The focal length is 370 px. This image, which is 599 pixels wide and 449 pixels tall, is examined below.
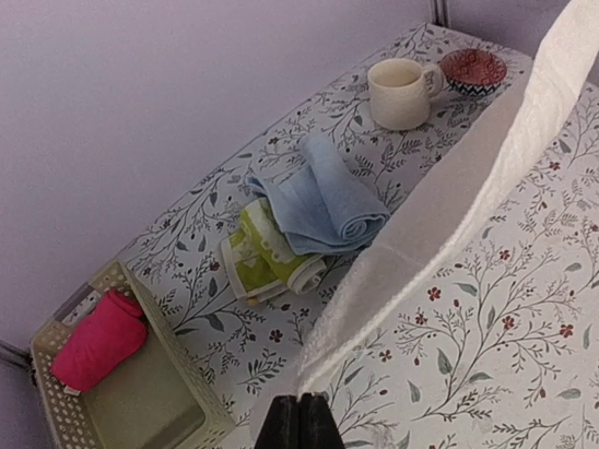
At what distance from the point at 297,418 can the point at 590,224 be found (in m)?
0.499

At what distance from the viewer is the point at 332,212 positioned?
0.475 meters

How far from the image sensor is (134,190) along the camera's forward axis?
57.5 cm

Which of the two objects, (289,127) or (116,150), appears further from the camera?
(289,127)

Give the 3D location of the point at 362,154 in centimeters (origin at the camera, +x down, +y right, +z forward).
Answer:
(-11.0, 9.9, 57.5)

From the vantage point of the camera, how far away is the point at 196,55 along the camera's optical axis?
516 millimetres

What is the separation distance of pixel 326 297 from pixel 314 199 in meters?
0.137

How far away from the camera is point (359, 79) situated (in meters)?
0.695

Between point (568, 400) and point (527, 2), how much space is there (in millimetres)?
725

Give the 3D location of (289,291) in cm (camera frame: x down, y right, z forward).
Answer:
(8.6, -1.3, 47.5)

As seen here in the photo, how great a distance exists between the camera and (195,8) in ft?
1.543

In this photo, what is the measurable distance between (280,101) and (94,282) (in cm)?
44.8

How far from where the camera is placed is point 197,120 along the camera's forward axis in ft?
1.912

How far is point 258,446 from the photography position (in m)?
0.069

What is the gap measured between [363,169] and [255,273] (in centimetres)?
22.6

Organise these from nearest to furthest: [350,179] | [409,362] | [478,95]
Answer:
1. [409,362]
2. [350,179]
3. [478,95]

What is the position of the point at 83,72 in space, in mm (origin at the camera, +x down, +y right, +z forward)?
(-207, -295, 422)

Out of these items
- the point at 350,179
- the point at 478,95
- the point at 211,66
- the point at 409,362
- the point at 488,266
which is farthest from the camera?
the point at 478,95

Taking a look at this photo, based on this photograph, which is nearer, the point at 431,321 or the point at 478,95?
the point at 431,321

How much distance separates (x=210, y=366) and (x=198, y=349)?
0.032 metres

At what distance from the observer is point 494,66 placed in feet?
1.818

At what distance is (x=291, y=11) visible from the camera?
0.570 meters

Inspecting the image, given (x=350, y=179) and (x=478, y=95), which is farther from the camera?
(x=478, y=95)
